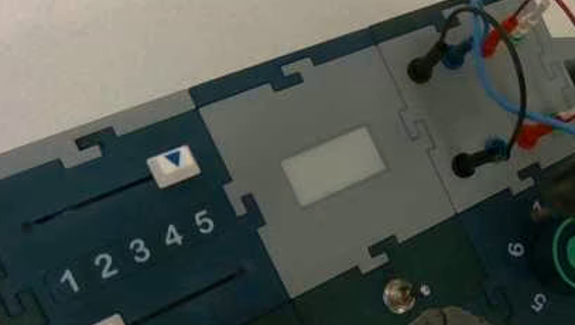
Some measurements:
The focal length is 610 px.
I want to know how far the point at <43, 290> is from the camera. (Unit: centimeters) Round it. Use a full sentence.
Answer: Seen from the camera, the point at <43, 290> lies at a depth of 27 cm.
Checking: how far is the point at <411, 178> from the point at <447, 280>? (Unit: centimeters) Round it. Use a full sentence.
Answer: The distance of the point at <411, 178> from the point at <447, 280> is about 6 cm.
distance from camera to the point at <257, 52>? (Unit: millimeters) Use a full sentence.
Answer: In this image, the depth of the point at <257, 52> is roughly 409 mm.
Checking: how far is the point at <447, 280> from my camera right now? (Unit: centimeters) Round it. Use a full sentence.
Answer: In this image, the depth of the point at <447, 280> is roughly 31 cm.
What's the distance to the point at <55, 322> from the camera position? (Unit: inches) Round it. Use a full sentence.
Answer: The point at <55, 322> lies at roughly 11 in from the camera.
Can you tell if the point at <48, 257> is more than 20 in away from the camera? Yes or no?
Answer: No
